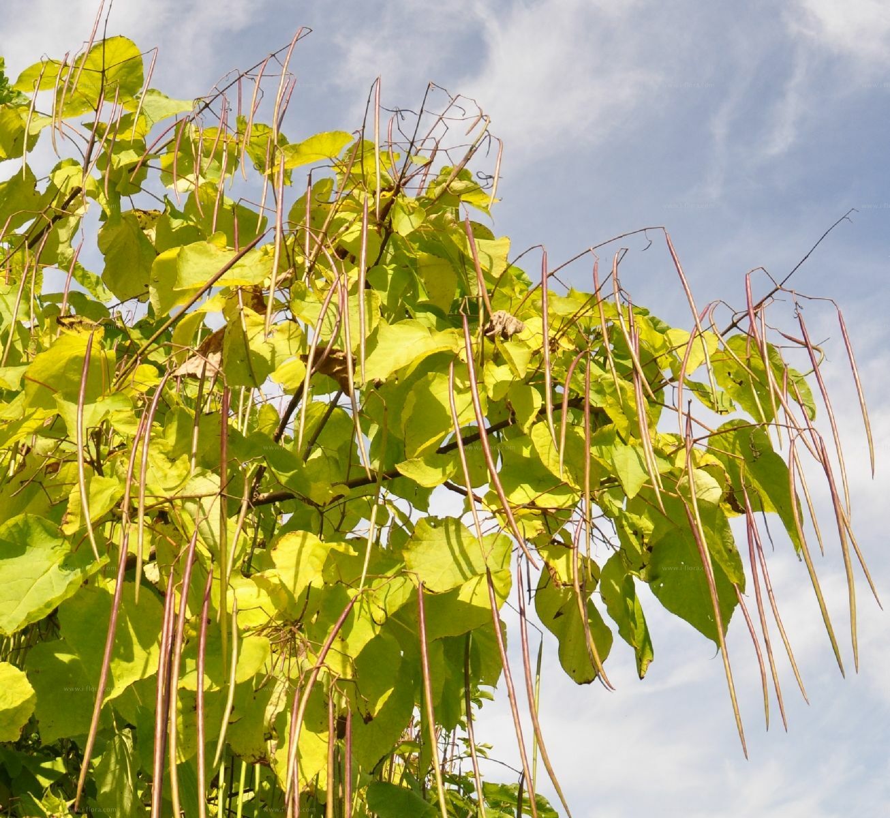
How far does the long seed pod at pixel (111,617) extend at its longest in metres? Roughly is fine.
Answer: 0.4 m
